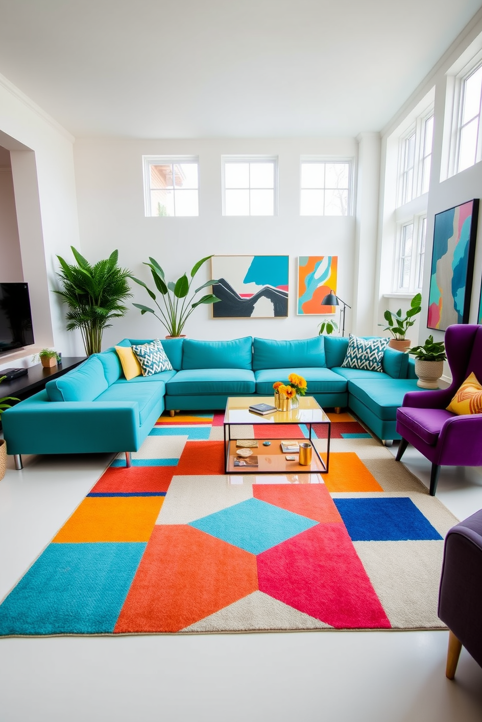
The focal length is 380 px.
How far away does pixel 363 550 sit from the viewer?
195 cm

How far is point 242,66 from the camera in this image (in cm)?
368

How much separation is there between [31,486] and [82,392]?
78 centimetres

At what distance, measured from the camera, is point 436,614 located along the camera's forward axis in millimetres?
1579

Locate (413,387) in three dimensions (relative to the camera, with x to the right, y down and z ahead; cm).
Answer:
(158, 24, 348)

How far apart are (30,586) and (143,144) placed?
18.4 ft

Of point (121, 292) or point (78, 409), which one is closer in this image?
point (78, 409)

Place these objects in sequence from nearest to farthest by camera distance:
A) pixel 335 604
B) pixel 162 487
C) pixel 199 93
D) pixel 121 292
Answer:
1. pixel 335 604
2. pixel 162 487
3. pixel 199 93
4. pixel 121 292

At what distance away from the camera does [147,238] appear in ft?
18.6

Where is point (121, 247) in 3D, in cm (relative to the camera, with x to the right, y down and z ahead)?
(-179, -171, 568)

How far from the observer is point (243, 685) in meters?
1.31

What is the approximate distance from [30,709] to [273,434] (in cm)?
245

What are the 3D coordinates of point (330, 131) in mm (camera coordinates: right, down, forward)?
(1257, -3226, 5272)

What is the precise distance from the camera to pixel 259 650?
1.44 m

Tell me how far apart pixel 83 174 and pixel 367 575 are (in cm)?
600

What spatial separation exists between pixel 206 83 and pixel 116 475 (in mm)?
4003

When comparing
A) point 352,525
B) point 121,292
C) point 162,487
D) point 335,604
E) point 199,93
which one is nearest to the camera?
point 335,604

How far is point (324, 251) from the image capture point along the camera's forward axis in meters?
5.74

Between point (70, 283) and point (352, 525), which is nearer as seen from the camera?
point (352, 525)

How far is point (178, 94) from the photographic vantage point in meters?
4.21

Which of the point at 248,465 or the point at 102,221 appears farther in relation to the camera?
the point at 102,221

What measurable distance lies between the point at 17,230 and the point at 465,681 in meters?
6.44

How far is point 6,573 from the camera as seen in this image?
1.85 meters
